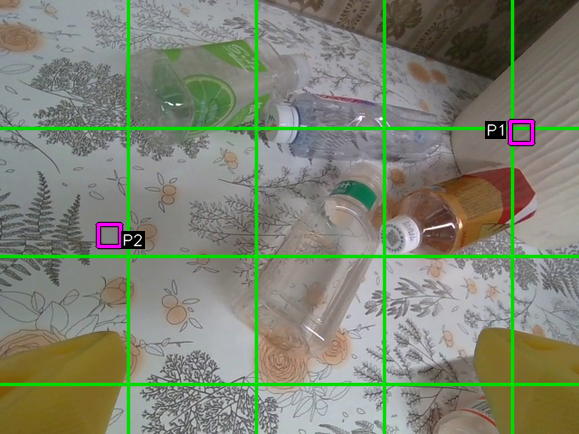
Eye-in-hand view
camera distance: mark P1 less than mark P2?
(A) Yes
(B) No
B
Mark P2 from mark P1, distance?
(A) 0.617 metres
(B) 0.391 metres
B
